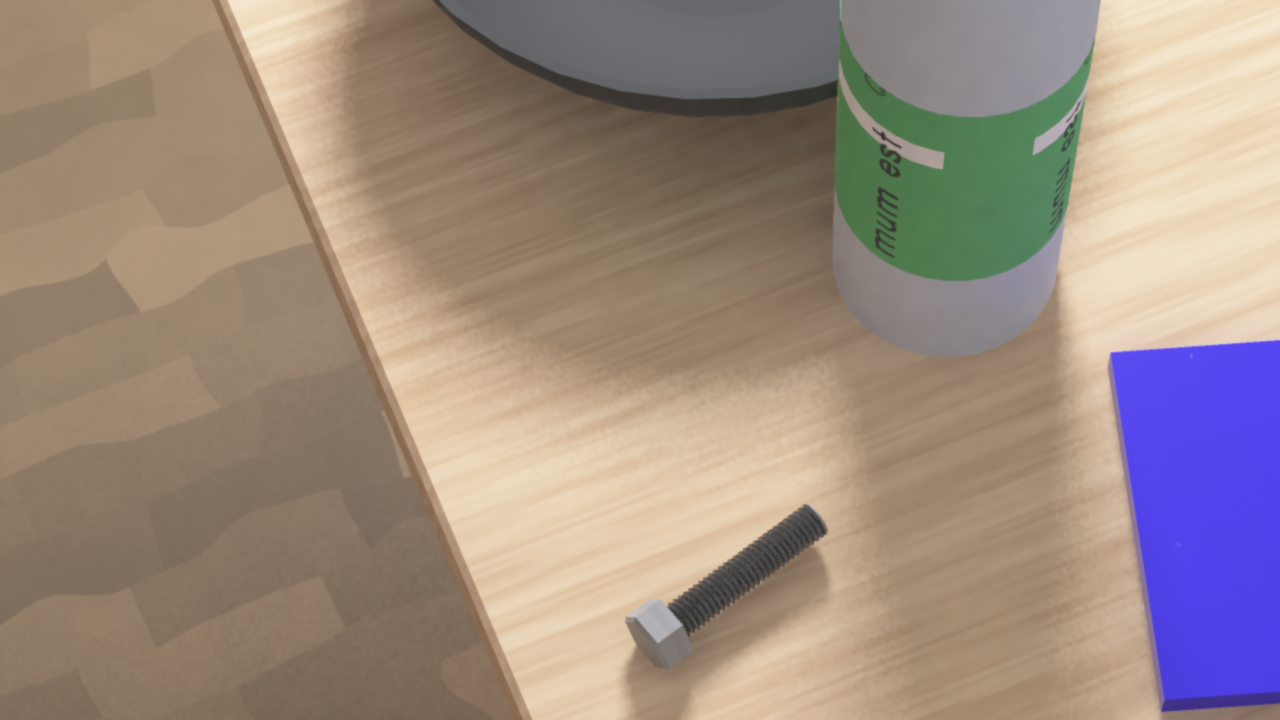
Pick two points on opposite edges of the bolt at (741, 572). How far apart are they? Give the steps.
True size ≈ 5.7 cm
Opposite edges: (639, 648), (820, 515)
Apparent size = sqrt((820 - 639)^2 + (648 - 515)^2) = 225 px
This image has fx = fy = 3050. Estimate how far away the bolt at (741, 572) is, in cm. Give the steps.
Depth = focal length * true size / apparent size = 3050 * 5.7 / 225 = 77.3 cm
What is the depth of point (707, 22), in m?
0.849
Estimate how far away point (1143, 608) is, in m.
0.764
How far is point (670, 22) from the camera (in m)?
0.849
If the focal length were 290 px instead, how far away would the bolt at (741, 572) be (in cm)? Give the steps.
Depth = focal length * true size / apparent size = 290 * 5.7 / 225 = 7.3 cm
